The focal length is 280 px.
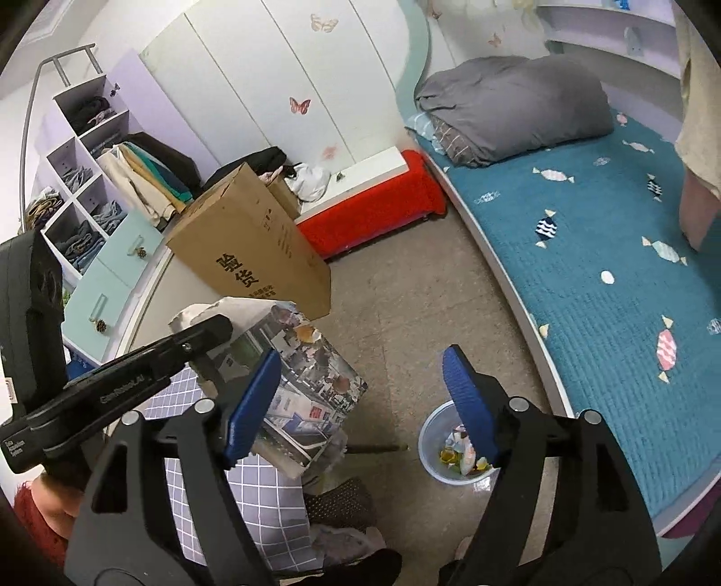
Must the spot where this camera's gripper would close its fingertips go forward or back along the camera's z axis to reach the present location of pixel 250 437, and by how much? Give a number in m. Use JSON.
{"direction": "back", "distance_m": 0.055}

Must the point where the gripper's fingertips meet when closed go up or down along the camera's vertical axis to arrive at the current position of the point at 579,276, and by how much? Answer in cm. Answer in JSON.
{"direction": "up", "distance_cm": 4.1}

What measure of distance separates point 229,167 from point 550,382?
5.824 feet

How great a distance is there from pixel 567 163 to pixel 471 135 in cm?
40.8

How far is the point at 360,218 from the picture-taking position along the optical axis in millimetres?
1492

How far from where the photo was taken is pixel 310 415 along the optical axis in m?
0.188

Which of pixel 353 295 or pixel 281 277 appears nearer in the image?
pixel 281 277

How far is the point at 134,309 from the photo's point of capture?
0.905 m

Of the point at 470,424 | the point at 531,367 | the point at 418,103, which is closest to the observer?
the point at 470,424

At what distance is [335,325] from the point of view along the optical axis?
4.637 ft

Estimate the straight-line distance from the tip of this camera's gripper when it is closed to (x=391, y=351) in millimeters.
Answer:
1090

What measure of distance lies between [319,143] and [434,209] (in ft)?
2.569

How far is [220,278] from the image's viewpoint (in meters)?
1.238

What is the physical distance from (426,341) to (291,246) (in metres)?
0.774

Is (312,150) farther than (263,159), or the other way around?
(312,150)

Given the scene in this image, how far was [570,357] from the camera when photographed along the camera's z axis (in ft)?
1.491

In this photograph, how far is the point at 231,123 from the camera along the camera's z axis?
1332mm

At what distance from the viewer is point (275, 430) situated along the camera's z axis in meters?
0.169

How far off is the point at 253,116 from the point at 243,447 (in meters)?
1.710

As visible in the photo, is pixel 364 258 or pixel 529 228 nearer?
pixel 529 228

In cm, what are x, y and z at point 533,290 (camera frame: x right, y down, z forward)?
(42.4, 3.1, 60.1)

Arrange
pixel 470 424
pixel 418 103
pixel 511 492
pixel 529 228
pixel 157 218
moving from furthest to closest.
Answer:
pixel 418 103 → pixel 157 218 → pixel 529 228 → pixel 470 424 → pixel 511 492

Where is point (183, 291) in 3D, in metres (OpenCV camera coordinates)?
(-0.844, 0.066, 1.111)

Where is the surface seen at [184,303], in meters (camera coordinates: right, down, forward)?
(-0.827, 0.118, 1.098)

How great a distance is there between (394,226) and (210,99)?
1.347 metres

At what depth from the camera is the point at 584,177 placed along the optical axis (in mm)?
713

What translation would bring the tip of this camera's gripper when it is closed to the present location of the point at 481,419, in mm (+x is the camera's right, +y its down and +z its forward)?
(38, 10, -52)
